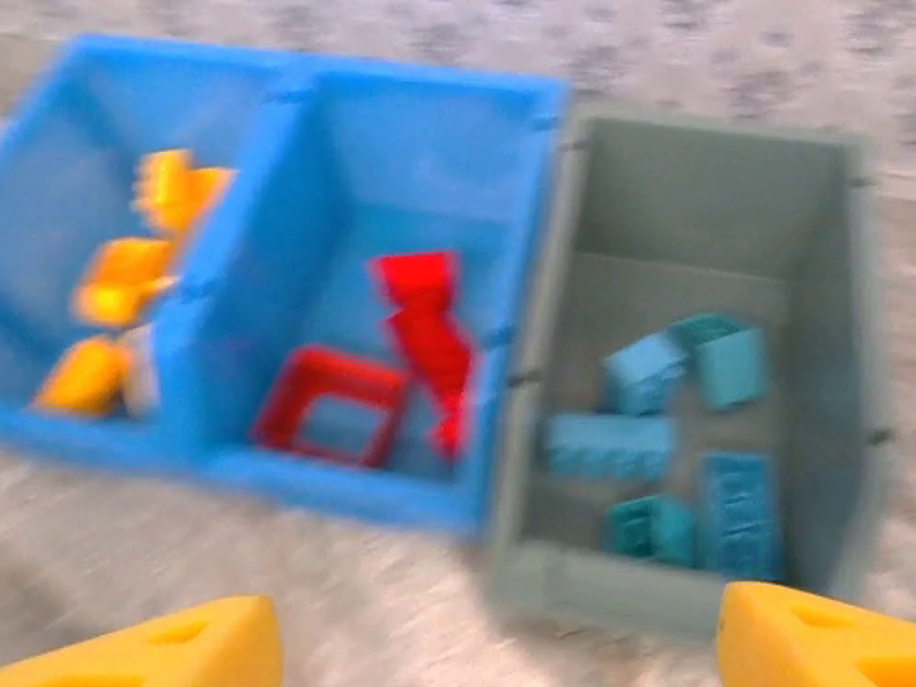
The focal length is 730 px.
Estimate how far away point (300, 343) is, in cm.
44.1
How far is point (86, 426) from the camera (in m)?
0.361
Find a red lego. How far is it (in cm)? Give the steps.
Position in the image: (315, 371)
Edges: (273, 390), (397, 428)
Apparent size = √((397 - 273)² + (428 - 390)²) = 130 px
Real size ≈ 7.1 cm
Distance from the camera = focal length × real size / apparent size = 730 × 7.1 / 130 = 39.9 cm
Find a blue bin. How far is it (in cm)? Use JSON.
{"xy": [361, 162], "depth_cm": 46.5}
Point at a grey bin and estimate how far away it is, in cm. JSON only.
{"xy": [685, 217], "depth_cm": 42.6}
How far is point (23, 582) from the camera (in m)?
0.379
